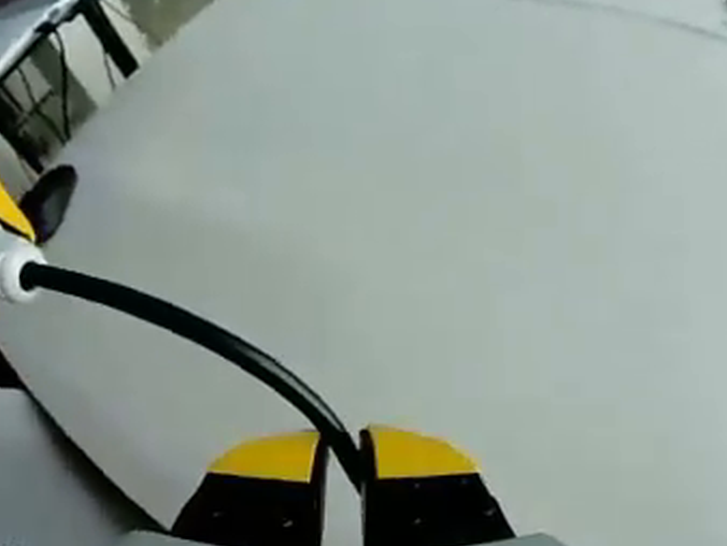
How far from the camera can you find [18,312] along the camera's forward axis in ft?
1.087

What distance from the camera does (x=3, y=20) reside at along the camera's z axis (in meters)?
0.440

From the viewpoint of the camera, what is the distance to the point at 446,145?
32.2 centimetres

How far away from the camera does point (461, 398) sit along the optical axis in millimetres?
230

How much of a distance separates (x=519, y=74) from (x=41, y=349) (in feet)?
1.522

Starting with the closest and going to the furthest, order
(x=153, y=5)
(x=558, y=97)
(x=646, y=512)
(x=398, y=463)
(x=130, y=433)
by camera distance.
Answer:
(x=398, y=463) < (x=646, y=512) < (x=130, y=433) < (x=558, y=97) < (x=153, y=5)

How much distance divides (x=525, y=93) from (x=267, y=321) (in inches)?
10.39

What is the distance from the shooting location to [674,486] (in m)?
0.174

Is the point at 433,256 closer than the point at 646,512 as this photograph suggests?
No

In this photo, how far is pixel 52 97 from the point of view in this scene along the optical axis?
170.6cm

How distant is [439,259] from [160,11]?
3.029 metres

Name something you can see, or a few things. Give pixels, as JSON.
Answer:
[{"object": "cable", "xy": [186, 327]}]

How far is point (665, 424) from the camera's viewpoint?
0.631 ft

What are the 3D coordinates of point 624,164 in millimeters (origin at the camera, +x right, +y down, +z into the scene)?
(186, -70, 277)

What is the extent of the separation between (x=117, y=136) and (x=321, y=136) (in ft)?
0.831

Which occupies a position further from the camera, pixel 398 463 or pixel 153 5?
pixel 153 5

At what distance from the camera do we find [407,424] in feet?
0.751

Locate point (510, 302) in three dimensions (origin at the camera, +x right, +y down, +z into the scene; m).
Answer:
(0.084, 0.018, 0.251)
